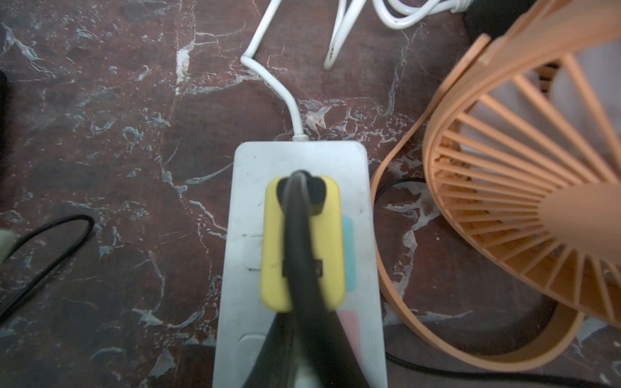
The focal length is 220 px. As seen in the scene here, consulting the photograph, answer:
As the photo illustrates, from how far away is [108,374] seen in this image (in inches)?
4.75

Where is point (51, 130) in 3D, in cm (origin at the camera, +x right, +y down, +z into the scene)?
(-18.9, -4.2, 16.2)

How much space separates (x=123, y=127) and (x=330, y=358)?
0.20 meters

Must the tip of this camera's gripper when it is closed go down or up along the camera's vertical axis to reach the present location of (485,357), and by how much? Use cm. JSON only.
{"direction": "down", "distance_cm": 3.7}

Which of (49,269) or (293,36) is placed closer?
(49,269)

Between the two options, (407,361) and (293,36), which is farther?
(293,36)

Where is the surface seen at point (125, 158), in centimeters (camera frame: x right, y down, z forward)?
(-13.0, -2.2, 15.7)

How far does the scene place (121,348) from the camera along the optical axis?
124mm

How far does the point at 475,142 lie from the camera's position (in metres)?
0.09

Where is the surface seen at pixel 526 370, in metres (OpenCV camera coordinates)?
(0.118, 0.089, 0.116)

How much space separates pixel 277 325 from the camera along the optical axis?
0.262ft

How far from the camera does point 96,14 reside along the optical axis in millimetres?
196

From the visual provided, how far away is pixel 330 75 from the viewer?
0.600ft

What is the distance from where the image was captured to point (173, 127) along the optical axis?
0.17 metres

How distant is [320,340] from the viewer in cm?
7.0

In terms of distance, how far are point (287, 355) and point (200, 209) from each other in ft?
0.36

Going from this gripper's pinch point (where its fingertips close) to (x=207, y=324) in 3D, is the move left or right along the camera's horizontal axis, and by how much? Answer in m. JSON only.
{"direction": "left", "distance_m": 0.059}

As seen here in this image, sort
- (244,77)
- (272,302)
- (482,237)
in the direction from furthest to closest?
(244,77), (482,237), (272,302)

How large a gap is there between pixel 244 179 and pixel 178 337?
0.310ft

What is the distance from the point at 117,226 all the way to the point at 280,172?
11.6 centimetres

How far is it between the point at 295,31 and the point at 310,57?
3.1 centimetres

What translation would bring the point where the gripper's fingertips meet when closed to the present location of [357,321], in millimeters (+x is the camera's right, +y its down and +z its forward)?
(22, 3, 2)

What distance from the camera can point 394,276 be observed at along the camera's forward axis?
139mm

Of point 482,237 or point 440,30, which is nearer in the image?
point 482,237

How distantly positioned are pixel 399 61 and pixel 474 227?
0.14m

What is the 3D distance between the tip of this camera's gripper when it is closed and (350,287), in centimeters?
2.3

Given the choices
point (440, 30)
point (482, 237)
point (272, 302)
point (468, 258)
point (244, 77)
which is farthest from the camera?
point (440, 30)
